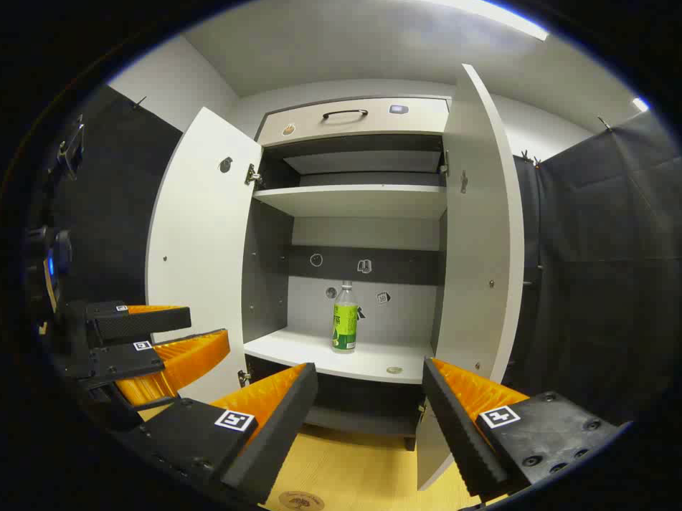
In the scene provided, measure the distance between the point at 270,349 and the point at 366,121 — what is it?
689 mm

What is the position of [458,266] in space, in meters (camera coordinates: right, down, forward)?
(0.178, 0.018, 0.315)

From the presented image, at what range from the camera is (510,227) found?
153 millimetres

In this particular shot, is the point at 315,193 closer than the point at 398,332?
Yes

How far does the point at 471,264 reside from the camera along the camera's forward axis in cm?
25.6

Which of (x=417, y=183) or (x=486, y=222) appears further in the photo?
(x=417, y=183)

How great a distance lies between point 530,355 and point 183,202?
1.406 meters

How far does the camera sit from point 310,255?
0.772m

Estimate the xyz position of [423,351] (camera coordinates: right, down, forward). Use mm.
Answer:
(228, 309, 565)

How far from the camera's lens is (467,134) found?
0.245m

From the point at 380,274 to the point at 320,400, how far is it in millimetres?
503

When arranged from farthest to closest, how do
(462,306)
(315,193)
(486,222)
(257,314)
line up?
1. (257,314)
2. (315,193)
3. (462,306)
4. (486,222)

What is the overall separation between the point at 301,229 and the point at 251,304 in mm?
348

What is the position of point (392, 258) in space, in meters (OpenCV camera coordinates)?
(0.159, 0.010, 0.695)

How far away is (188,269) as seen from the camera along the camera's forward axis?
36.7cm

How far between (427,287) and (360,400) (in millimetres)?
470

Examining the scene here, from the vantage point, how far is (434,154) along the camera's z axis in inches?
20.58

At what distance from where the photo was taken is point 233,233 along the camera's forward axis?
49.2cm

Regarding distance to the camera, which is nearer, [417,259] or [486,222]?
[486,222]

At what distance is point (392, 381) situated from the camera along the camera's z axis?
41.5cm

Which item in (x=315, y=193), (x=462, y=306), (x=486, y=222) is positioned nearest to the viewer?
(x=486, y=222)

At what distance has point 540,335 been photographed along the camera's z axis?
2.285 ft

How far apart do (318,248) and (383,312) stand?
0.319m
